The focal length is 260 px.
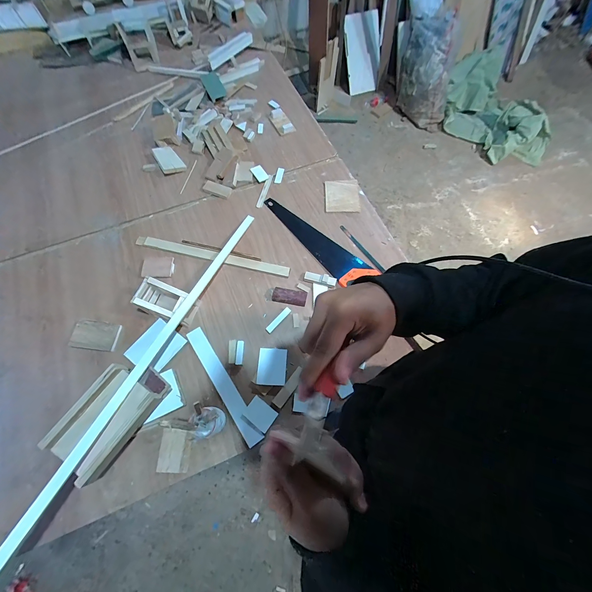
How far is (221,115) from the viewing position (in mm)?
1088

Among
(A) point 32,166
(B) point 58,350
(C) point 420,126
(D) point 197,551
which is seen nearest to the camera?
(B) point 58,350

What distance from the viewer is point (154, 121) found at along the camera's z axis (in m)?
0.978

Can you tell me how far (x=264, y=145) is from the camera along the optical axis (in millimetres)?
1030

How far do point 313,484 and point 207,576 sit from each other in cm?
145.1

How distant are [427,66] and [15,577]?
3.448 metres

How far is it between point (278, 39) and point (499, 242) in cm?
229.9

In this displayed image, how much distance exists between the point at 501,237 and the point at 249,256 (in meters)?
1.806

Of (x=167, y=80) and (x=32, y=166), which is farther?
(x=167, y=80)

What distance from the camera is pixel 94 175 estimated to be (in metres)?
0.981

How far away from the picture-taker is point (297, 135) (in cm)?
103.0

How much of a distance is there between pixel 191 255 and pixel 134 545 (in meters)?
1.312

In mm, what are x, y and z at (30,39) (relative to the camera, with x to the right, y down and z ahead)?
(-1296, -1253, 1275)

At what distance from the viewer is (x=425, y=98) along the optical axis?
6.555 ft

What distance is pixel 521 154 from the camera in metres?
2.003

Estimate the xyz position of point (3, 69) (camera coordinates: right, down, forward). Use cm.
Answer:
(-149.8, -116.0, 134.1)

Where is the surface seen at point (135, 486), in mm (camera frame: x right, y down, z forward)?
(-370, 439, 603)

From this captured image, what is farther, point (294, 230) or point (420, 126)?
point (420, 126)

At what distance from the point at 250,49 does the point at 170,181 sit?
927 millimetres

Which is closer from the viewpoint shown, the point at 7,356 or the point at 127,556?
the point at 7,356

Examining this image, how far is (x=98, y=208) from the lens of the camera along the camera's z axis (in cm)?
92.4

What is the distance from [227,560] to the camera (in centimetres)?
114.3

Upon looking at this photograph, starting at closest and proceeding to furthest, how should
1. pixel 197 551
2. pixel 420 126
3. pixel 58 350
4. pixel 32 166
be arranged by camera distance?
pixel 58 350 < pixel 32 166 < pixel 197 551 < pixel 420 126
